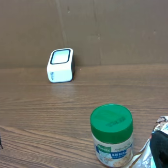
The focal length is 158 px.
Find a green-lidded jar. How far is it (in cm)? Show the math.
Position in the image: (112, 135)
Endpoints: (93, 138), (132, 133)
Apparent size = sqrt((132 - 93)^2 + (138 - 133)^2) = 39 px
Actual size: about 5.9 cm
Distance = focal length * actual size / apparent size = 158 * 5.9 / 39 = 23.9 cm
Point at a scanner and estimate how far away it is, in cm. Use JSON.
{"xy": [61, 66], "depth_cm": 54.5}
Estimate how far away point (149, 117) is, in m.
0.339
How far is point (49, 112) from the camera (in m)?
0.421
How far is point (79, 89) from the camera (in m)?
0.500
